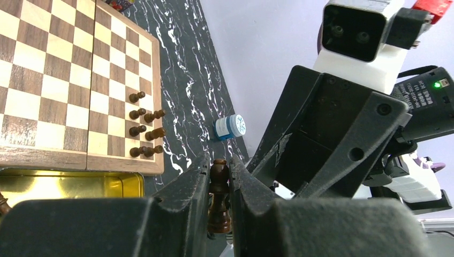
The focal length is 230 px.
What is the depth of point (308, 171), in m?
0.188
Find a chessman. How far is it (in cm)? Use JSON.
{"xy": [219, 220], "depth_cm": 13.2}
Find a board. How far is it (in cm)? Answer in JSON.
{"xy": [51, 103], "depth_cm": 28.0}
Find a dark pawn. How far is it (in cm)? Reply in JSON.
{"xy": [136, 130], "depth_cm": 37.0}
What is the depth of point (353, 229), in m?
0.031
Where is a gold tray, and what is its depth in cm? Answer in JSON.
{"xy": [25, 184], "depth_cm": 25.5}
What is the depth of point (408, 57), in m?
0.595
